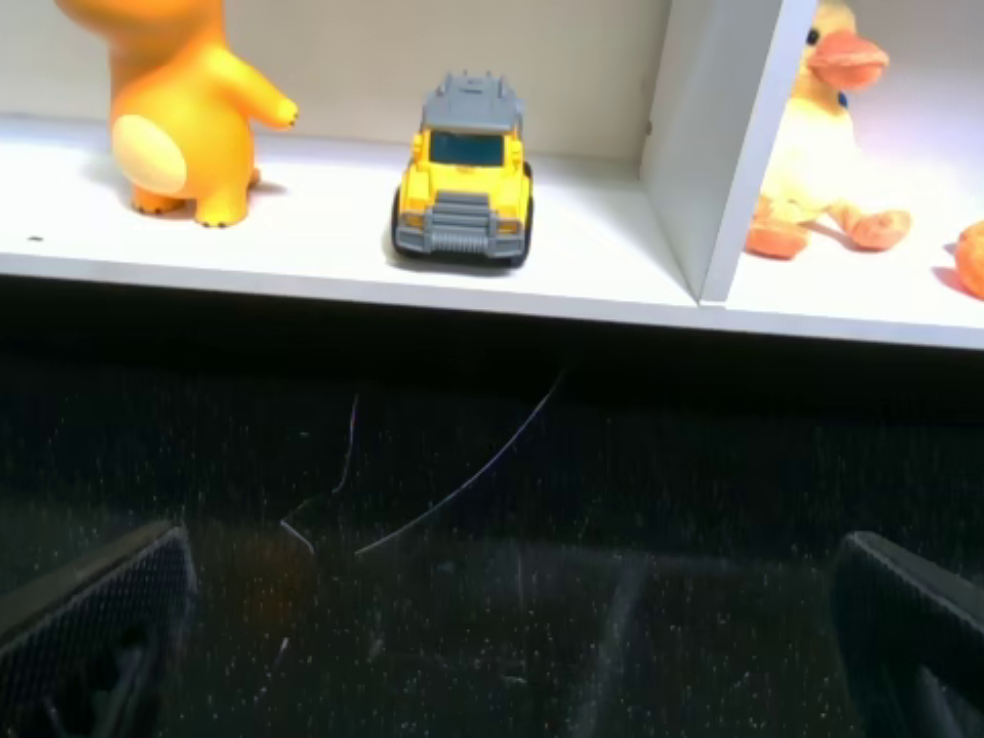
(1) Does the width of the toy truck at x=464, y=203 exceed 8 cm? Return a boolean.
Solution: false
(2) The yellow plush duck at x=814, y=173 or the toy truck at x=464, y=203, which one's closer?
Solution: the toy truck
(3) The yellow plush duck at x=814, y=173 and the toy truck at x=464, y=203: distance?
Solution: 18.5 cm
